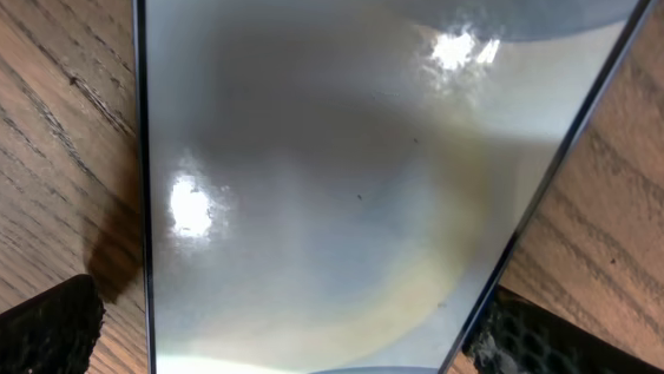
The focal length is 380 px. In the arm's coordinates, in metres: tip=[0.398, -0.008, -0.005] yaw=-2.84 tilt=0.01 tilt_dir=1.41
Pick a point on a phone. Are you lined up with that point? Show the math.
Phone: pixel (372, 83)
Spot straight below the gripper: (284, 293)
Error right in the picture ≈ 0.017 m
Error up in the picture ≈ 0.054 m
Picture right, in the arm's axes = (cos(yaw), sin(yaw)) = (cos(-2.84), sin(-2.84)) = (-0.955, -0.297)
Picture up, in the arm's axes = (-sin(yaw), cos(yaw)) = (0.297, -0.955)
Move = error right · picture right + error up · picture up = 0.017 · (-0.955, -0.297) + 0.054 · (0.297, -0.955) = (0.000, -0.057) m
New position = tip + move = (0.398, -0.008) + (0.000, -0.057) = (0.398, -0.065) m
Distance to move = √(0.000² + (-0.057)²) = 0.057 m
Lined up (within 0.02 m)? 0.057 ≥ 0.02, so no
